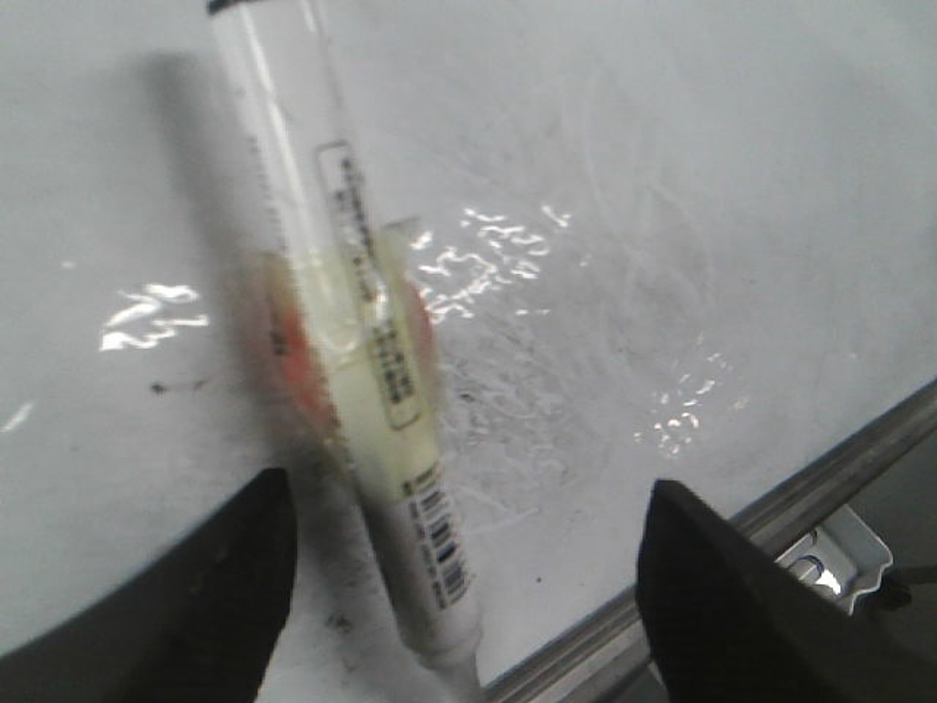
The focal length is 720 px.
gripper tip distance to the marker at (356, 372) (cm) = 3.2
